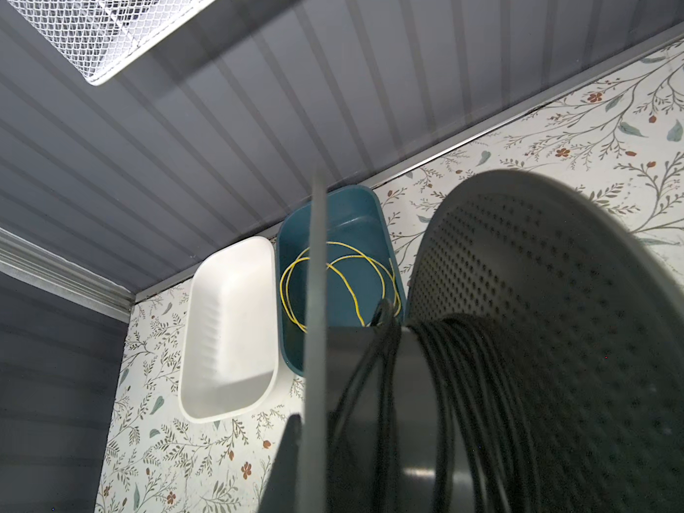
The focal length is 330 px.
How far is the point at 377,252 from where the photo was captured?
49.2 centimetres

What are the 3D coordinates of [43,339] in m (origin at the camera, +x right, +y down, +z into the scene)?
(-0.531, 0.137, 0.543)

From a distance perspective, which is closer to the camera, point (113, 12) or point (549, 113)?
point (113, 12)

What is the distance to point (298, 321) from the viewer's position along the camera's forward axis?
0.464 metres

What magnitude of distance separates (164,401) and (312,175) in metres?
0.432

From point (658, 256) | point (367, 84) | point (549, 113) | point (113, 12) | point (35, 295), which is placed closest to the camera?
point (113, 12)

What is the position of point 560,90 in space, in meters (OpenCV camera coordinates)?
(0.313, -0.226, 0.504)

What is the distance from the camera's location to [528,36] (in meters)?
0.462

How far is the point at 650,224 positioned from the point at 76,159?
72.4cm

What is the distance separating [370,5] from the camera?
384 millimetres

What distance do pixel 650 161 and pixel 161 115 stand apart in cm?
60.5

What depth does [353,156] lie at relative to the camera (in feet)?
1.816

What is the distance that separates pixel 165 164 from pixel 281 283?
25.3 centimetres

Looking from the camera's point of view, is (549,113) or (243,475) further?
(549,113)

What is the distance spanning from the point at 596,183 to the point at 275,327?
0.453 metres

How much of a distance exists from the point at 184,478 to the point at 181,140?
0.450m

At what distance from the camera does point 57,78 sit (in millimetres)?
360

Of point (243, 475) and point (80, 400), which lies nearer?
point (243, 475)

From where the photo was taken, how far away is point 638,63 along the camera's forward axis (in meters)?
0.472

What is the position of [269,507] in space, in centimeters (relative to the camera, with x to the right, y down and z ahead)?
(-1.4, 4.4, 6.3)

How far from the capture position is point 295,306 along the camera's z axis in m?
0.472

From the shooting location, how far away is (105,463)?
516 mm

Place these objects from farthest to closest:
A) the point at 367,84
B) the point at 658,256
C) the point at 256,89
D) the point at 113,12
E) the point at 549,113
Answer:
the point at 549,113, the point at 367,84, the point at 256,89, the point at 658,256, the point at 113,12
